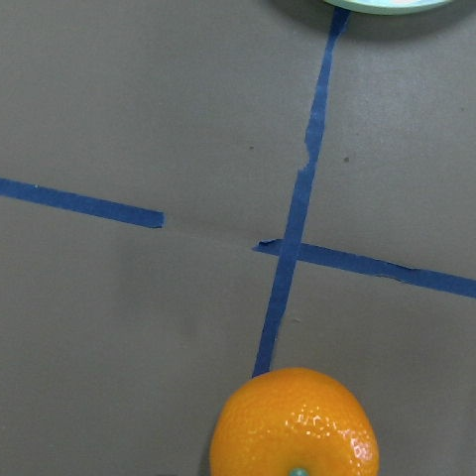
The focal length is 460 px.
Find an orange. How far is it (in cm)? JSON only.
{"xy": [292, 421], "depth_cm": 19.0}
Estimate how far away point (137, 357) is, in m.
0.246
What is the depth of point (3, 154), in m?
0.260
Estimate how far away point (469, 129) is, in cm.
26.2
